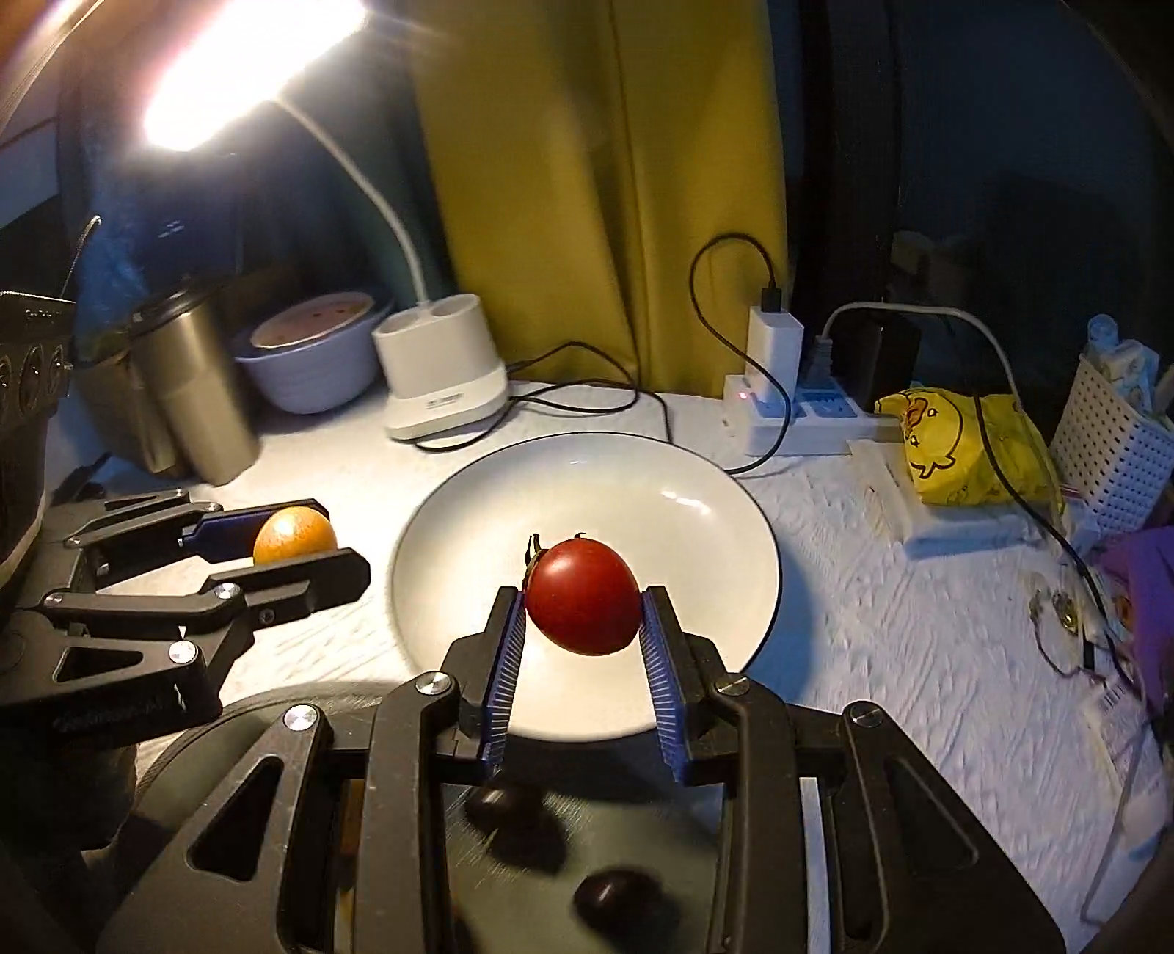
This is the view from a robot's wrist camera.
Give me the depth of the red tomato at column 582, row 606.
111 mm, roughly.

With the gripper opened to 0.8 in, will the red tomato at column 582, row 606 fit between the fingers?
no

